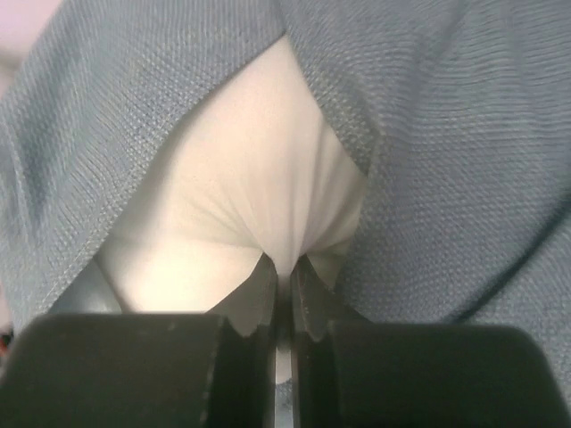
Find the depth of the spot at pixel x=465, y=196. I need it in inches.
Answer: 5.1
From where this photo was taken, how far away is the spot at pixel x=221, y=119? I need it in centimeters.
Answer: 13.8
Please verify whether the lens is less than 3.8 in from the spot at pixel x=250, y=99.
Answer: no
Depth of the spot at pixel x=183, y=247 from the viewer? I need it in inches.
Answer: 5.9
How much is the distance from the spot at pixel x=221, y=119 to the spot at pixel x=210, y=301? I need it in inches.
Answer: 2.9
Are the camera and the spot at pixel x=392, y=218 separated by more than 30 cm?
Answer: no
